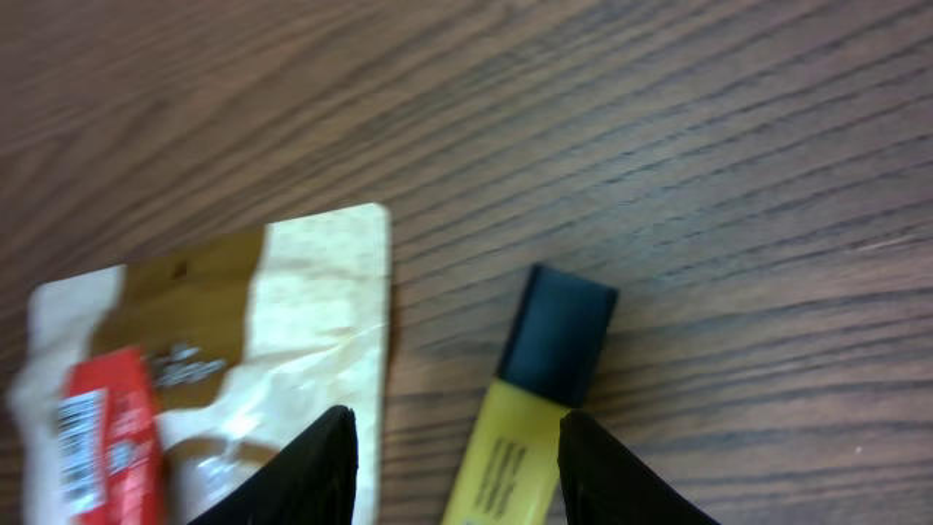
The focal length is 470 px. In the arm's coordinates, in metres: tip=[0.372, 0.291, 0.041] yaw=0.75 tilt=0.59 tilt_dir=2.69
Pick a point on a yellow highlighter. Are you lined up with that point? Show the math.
Yellow highlighter: pixel (506, 479)
Going straight down, the gripper lands at: (491, 405)
Gap right in the picture ≈ 0.004 m
Gap up in the picture ≈ -0.019 m
Picture right, in the arm's axes = (cos(yaw), sin(yaw)) = (cos(0.75), sin(0.75)) = (0.732, 0.682)
Picture up, in the arm's axes = (-sin(yaw), cos(yaw)) = (-0.682, 0.732)
Move = gap right * picture right + gap up * picture up = 0.004 * (0.732, 0.682) + (-0.019) * (-0.682, 0.732) = (0.016, -0.011) m
New position = tip + move = (0.372, 0.291) + (0.016, -0.011) = (0.388, 0.280) m
Length of the move = sqrt(0.016^2 + (-0.011)^2) = 0.019 m
Lined up (within 0.02 m)? 0.019 < 0.02, so yes
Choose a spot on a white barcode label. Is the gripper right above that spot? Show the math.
White barcode label: pixel (82, 407)
Going straight down, the gripper lands at: (491, 405)
Gap right in the picture ≈ -0.120 m
Gap up in the picture ≈ -0.004 m
Picture right, in the arm's axes = (cos(yaw), sin(yaw)) = (cos(0.75), sin(0.75)) = (0.732, 0.682)
Picture up, in the arm's axes = (-sin(yaw), cos(yaw)) = (-0.682, 0.732)
Move = gap right * picture right + gap up * picture up = -0.120 * (0.732, 0.682) + (-0.004) * (-0.682, 0.732) = (-0.085, -0.085) m
New position = tip + move = (0.372, 0.291) + (-0.085, -0.085) = (0.287, 0.206) m
Length of the move = sqrt((-0.085)^2 + (-0.085)^2) = 0.120 m
Lined up (within 0.02 m)? 0.120 >= 0.02, so no
